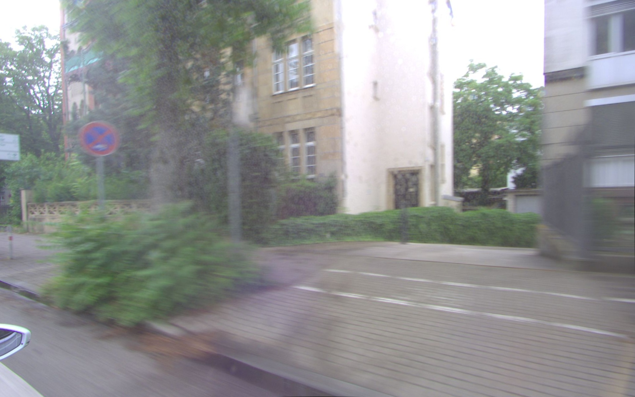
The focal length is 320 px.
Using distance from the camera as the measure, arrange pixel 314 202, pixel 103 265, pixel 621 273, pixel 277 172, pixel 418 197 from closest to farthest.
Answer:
1. pixel 103 265
2. pixel 621 273
3. pixel 277 172
4. pixel 314 202
5. pixel 418 197

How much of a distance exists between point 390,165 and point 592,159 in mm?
13721

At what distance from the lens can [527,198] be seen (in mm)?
23801

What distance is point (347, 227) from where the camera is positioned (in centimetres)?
1081

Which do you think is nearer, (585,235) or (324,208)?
(585,235)

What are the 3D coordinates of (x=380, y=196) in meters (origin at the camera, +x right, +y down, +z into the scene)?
(3.74, -0.49, 19.43)

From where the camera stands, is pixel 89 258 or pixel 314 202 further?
pixel 314 202

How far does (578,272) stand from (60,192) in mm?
18001

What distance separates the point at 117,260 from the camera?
4848mm

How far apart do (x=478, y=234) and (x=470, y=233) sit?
0.53m

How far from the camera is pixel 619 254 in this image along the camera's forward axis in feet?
20.9

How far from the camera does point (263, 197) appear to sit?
885 centimetres

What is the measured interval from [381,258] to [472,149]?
92.5ft

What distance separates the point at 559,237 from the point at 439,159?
1309 cm

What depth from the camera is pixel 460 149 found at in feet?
87.9

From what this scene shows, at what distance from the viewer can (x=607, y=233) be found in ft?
19.2

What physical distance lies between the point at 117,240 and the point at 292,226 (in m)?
5.35

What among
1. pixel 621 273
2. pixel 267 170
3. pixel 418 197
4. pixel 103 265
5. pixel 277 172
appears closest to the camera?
pixel 103 265

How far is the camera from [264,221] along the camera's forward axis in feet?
30.6

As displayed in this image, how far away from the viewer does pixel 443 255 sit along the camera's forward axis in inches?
297

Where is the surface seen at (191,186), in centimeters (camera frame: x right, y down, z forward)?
(-554, -76, 1420)

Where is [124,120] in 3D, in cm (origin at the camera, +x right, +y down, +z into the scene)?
(-545, -226, 915)

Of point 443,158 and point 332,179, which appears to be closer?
point 332,179
